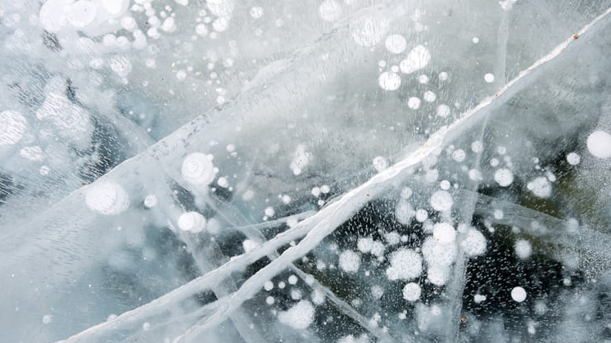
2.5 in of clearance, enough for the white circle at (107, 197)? no
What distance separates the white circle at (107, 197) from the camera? around 40.1 in
